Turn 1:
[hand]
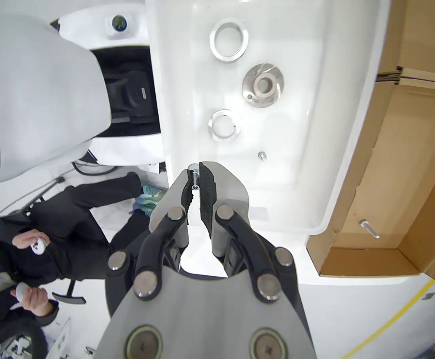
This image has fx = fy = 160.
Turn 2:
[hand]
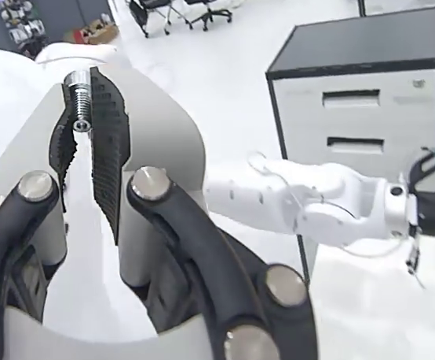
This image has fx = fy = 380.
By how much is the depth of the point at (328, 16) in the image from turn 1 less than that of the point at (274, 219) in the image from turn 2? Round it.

43 cm

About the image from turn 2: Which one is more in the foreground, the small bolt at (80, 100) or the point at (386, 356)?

the small bolt at (80, 100)

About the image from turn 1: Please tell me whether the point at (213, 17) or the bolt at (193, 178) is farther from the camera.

the point at (213, 17)

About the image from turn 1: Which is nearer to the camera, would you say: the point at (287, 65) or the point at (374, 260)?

the point at (287, 65)

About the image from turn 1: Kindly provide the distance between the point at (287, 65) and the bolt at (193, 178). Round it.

approx. 21 cm

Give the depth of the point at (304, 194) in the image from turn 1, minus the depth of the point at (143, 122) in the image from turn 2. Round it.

19 cm

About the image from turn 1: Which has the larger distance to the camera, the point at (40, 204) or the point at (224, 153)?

the point at (40, 204)

